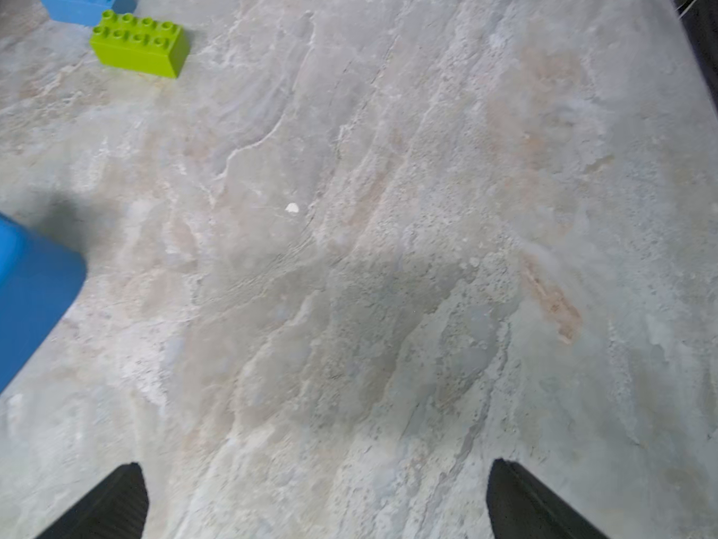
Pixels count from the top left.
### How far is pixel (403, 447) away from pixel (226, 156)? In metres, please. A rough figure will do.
0.21 m.

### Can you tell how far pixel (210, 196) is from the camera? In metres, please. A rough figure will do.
0.24 m.

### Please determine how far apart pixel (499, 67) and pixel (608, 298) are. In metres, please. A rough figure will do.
0.19 m.

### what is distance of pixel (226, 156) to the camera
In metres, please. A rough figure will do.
0.25 m.

